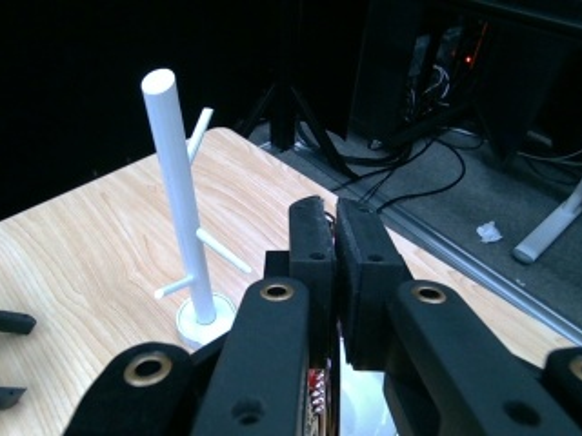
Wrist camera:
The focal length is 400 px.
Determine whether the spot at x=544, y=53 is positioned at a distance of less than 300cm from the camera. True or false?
true
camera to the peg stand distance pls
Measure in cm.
28.9cm
